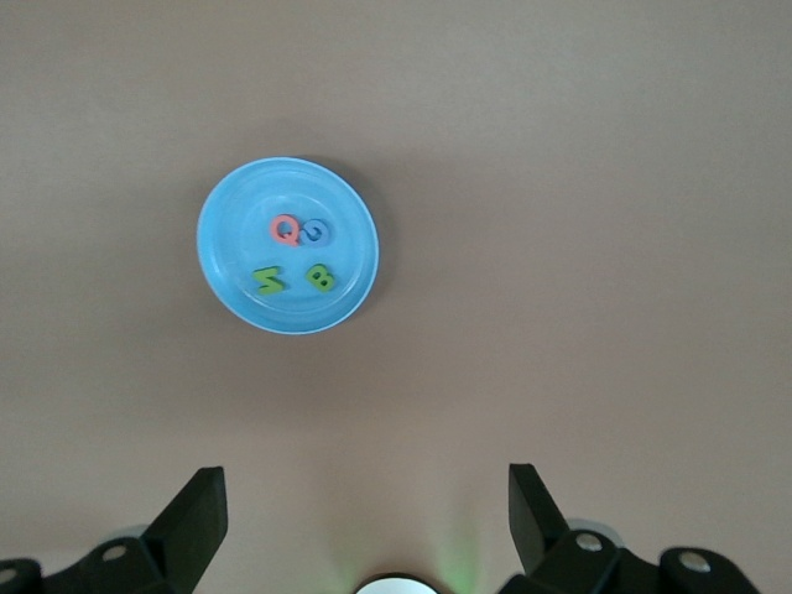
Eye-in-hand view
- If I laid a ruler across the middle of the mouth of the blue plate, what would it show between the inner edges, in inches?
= 7.4
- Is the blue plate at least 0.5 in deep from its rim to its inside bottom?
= yes
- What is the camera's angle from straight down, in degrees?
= 20
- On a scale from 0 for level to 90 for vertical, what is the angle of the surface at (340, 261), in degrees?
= 2
